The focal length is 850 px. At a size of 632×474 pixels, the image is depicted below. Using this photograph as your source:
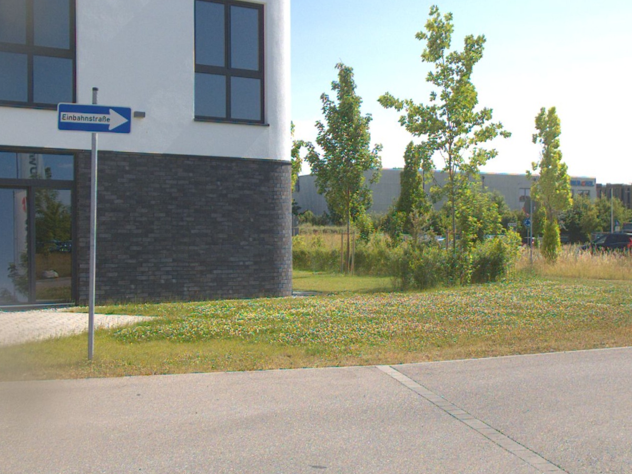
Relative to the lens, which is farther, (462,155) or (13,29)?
(462,155)

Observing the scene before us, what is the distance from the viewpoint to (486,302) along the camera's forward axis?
597 inches

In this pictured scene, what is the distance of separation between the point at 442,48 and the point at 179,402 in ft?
53.6

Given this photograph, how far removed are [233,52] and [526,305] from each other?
839 centimetres

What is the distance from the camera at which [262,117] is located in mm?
18655

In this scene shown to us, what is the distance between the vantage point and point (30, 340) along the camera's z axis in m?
11.3

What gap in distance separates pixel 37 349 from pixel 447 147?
13676 mm

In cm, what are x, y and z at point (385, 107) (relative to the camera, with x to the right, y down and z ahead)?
(185, -328, 2252)

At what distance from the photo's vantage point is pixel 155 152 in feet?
56.3

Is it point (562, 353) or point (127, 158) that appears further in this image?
point (127, 158)

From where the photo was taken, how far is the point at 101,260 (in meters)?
16.6

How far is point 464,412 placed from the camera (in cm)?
726

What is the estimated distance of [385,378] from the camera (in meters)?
8.72

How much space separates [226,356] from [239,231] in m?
8.22

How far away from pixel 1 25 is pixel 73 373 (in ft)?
31.2

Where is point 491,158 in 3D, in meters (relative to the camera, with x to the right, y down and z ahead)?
(4.73, -2.02, 22.93)

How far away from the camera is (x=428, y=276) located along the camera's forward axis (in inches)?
770

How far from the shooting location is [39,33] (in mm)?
16424

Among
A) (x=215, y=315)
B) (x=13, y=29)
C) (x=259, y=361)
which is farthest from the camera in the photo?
(x=13, y=29)

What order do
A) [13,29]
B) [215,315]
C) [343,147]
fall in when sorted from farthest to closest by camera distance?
1. [343,147]
2. [13,29]
3. [215,315]

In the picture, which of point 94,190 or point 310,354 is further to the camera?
point 94,190

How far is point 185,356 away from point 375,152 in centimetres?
1869

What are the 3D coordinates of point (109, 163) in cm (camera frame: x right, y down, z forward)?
(-404, -137, 1673)
